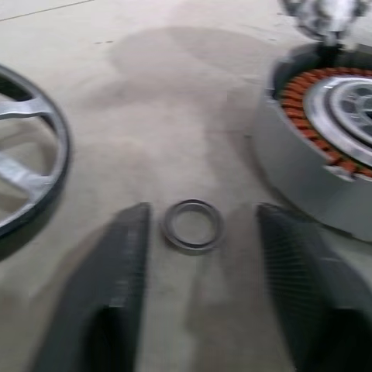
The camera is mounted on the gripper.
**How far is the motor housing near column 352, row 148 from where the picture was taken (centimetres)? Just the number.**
10.1

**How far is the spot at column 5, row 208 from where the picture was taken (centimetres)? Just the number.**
10.0

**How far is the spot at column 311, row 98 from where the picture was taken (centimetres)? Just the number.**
11.7

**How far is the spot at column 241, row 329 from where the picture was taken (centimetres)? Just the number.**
8.2

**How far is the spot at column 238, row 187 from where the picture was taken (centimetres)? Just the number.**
11.4

